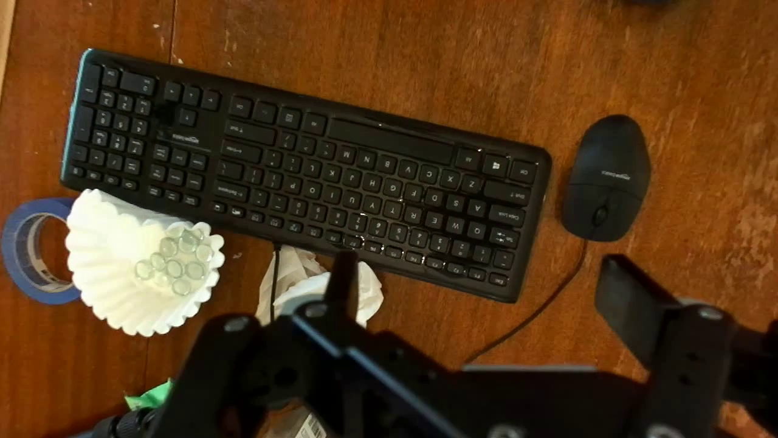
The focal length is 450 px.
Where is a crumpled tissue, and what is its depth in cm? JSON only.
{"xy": [372, 294], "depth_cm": 41.5}
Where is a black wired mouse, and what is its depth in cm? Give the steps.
Pixel: (607, 163)
Edges: (589, 240), (629, 118)
Size in the image = sqrt((629 - 589)^2 + (240 - 118)^2) = 128 px
Real size: about 10.6 cm
Depth = focal length * real size / size in the image = 450 * 10.6 / 128 = 37.3 cm
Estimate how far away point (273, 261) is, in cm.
43.3
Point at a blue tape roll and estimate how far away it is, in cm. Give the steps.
Pixel: (18, 262)
Edges: (35, 200), (42, 303)
Size in the image = sqrt((42 - 35)^2 + (303 - 200)^2) = 103 px
Real size: about 10.6 cm
Depth = focal length * real size / size in the image = 450 * 10.6 / 103 = 46.3 cm
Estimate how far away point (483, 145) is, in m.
0.384
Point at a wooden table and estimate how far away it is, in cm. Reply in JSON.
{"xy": [425, 55], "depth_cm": 39.4}
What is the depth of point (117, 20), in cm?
43.0
